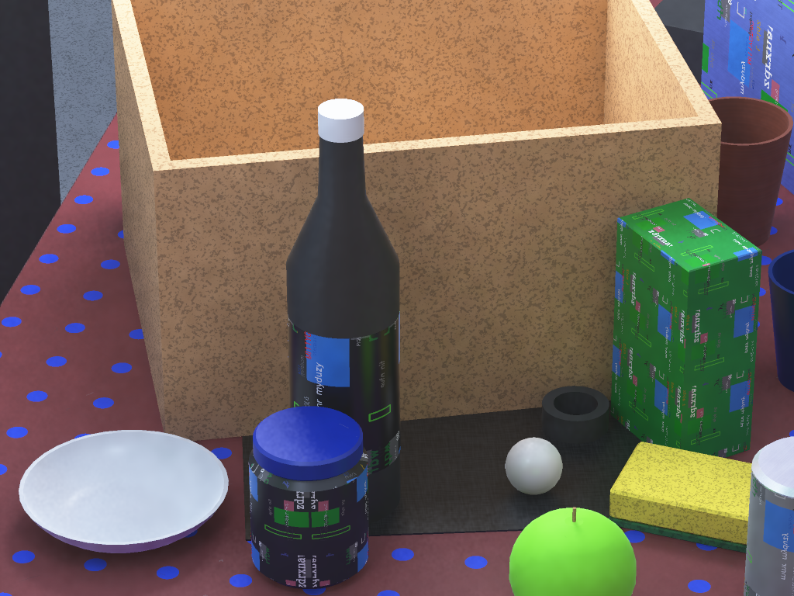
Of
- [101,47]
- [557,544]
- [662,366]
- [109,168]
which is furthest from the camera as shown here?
[101,47]

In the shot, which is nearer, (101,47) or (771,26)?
(771,26)

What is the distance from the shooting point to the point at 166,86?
2.457 metres

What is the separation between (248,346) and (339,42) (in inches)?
12.69

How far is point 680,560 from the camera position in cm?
215.0

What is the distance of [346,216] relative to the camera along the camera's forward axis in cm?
208.7

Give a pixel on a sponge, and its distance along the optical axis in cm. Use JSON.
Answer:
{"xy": [684, 496], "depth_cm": 216.3}

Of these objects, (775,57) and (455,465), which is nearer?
(455,465)

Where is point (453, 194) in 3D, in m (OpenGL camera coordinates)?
(0.040, 0.072, -2.218)

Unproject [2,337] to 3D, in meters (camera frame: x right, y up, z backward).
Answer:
(-0.299, -0.030, -2.410)

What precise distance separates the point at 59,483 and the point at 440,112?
0.487 m

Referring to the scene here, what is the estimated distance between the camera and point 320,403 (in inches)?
84.20

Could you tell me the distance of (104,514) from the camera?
219.3 cm

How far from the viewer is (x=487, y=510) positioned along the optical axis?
7.223ft

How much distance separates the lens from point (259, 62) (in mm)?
2461

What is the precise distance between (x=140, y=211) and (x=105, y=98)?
6.574ft

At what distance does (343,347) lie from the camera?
6.933 ft

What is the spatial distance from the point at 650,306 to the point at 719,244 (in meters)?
0.068

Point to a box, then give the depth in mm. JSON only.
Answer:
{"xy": [685, 330], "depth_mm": 2184}
